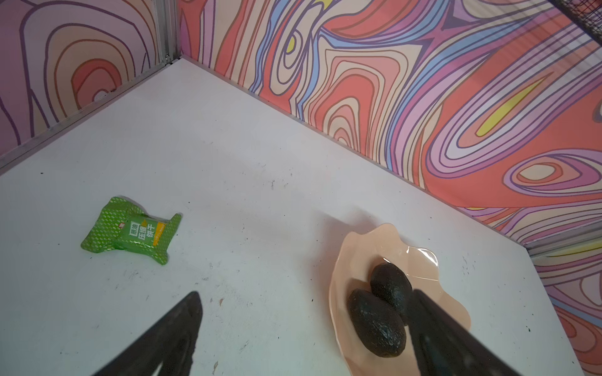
Which way should the wrist shift in the image, left or right, to go from hovering above the avocado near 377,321 to hovering above the green packet near 124,230? left
Quick one: tapping the avocado to move it nearer the green packet near 124,230. left or right side, as seen in the image? right
